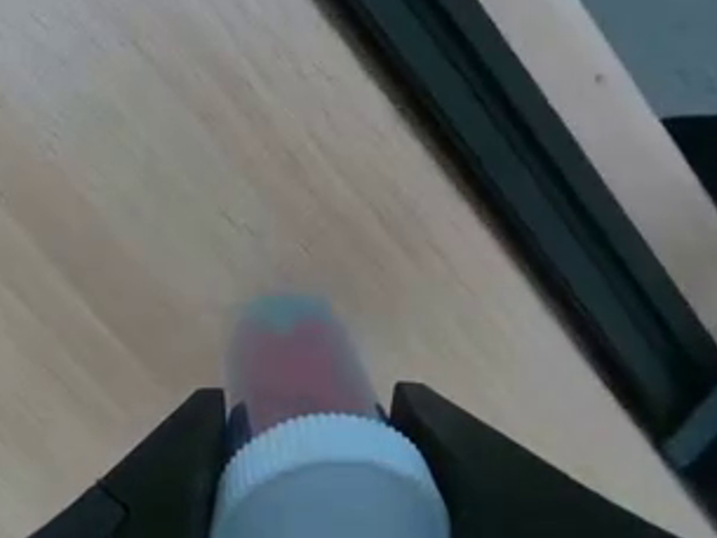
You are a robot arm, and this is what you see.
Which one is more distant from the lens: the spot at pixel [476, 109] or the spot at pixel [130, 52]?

The spot at pixel [476, 109]

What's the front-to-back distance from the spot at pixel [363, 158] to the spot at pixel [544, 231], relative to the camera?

Around 2.9 cm

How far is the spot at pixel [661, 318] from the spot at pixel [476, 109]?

Around 6.6 cm

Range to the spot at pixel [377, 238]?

Around 14.2 cm

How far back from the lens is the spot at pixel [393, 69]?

Around 15.3 cm

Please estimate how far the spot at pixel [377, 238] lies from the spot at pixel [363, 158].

Around 1.5 cm

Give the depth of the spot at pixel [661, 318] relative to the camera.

Around 18.6 cm

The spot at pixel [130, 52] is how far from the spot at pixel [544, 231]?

Around 9.2 cm

